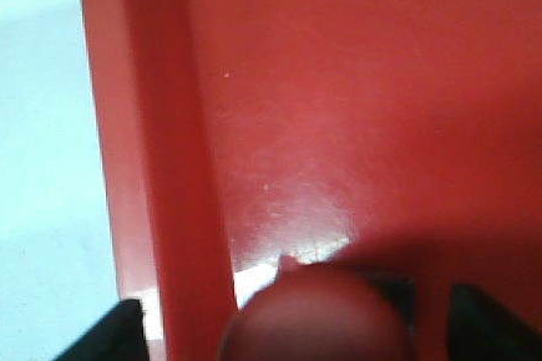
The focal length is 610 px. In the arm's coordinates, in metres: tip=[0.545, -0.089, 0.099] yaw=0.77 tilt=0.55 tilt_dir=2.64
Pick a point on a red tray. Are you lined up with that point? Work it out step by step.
Red tray: pixel (432, 84)
Going straight down, the gripper lands at: (307, 340)
Gap right in the picture ≈ 0.029 m
Gap up in the picture ≈ 0.069 m
Picture right, in the arm's axes = (cos(yaw), sin(yaw)) = (cos(0.77), sin(0.77)) = (0.718, 0.696)
Picture up, in the arm's axes = (-sin(yaw), cos(yaw)) = (-0.696, 0.718)
Move = gap right × picture right + gap up × picture up = 0.029 × (0.718, 0.696) + 0.069 × (-0.696, 0.718) = (-0.027, 0.070) m
Target = tip + move = (0.545, -0.089) + (-0.027, 0.070) = (0.518, -0.019) m
Distance to move = √((-0.027)² + 0.070²) = 0.075 m
Lined up (within 0.02 m)? 0.075 ≥ 0.02, so no
